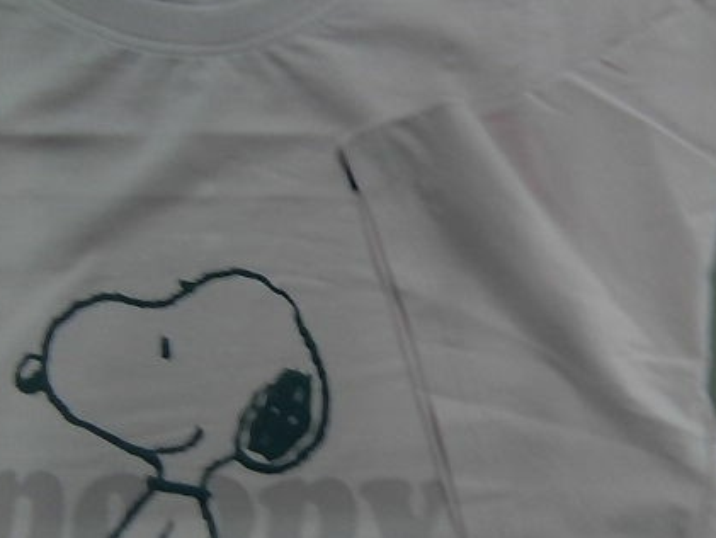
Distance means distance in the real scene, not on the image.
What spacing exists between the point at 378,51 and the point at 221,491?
180 millimetres

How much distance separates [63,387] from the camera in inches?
12.28

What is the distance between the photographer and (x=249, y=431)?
30.2 centimetres

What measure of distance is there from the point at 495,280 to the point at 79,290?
0.162 metres

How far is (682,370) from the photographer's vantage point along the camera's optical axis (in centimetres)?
28.3

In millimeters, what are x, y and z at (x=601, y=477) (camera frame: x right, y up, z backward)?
(90, -77, -282)

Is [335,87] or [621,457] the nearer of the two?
[621,457]

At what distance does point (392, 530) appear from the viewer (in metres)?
0.289

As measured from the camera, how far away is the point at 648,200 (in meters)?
0.292

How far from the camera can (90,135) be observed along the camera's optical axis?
32.1 centimetres

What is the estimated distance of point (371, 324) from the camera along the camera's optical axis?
0.301 meters

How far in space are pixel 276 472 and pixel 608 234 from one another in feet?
0.508

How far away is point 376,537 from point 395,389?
0.182 ft

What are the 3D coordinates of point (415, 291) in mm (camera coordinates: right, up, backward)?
(22, -9, -300)

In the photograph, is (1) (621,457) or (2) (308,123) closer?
(1) (621,457)

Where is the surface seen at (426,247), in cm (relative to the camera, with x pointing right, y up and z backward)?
(2.6, 0.8, -30.1)

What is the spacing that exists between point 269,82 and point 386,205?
67mm

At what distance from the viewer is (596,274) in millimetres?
292

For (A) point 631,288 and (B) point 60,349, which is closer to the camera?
(A) point 631,288

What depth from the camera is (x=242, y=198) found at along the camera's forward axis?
312 millimetres

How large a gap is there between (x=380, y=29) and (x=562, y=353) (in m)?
0.143
